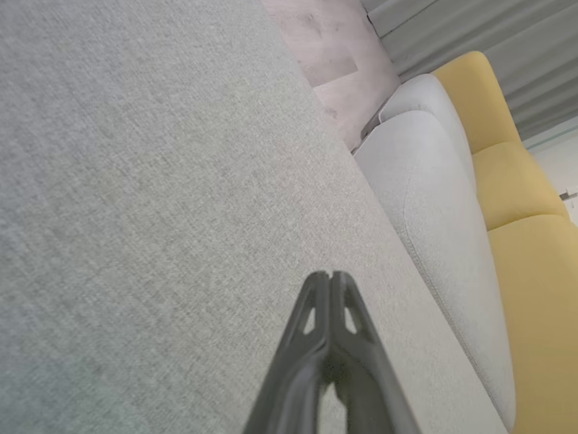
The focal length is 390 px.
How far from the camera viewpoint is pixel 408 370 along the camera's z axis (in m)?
0.266

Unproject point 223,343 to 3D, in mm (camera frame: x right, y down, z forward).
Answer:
(-26, 50, 154)

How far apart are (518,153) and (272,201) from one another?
2.422 metres

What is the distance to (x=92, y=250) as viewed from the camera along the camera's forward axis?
131 mm

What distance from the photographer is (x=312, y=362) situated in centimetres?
7.2

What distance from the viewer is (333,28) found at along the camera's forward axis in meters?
2.127

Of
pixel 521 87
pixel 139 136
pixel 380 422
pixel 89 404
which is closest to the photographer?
pixel 380 422

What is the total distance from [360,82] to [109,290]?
219.7 centimetres

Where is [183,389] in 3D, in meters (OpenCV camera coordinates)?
(-0.037, 0.060, 0.134)

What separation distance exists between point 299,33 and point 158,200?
1628 mm

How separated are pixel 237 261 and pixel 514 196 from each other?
188.7 cm

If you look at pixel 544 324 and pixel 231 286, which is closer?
pixel 231 286

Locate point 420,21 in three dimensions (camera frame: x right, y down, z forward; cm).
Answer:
(108.1, -160.0, 322.4)

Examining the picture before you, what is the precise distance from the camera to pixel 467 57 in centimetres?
252.8

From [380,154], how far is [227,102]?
33.72 inches

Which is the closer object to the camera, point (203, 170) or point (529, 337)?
point (203, 170)

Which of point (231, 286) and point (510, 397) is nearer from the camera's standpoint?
point (231, 286)

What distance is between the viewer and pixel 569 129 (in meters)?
2.900

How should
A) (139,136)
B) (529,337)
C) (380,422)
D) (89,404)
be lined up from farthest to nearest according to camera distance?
1. (529,337)
2. (139,136)
3. (89,404)
4. (380,422)

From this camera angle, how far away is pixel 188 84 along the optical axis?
208 millimetres

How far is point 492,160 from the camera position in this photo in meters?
2.290

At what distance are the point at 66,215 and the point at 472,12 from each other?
12.111 ft

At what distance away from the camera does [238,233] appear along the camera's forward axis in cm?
18.7
